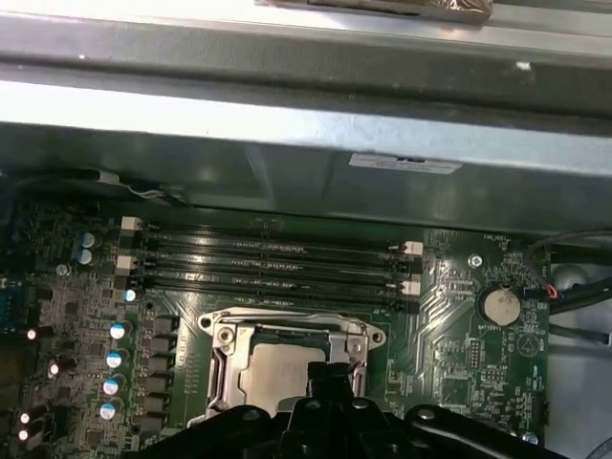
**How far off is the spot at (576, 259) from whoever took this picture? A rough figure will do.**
9 inches.

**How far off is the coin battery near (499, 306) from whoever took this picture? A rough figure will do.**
8 inches.

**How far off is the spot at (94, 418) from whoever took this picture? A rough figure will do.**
8 inches.

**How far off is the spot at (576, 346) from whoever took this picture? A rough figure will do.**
9 inches.

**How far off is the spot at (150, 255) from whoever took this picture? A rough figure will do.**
8 inches.

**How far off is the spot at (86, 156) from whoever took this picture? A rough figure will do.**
6 inches.

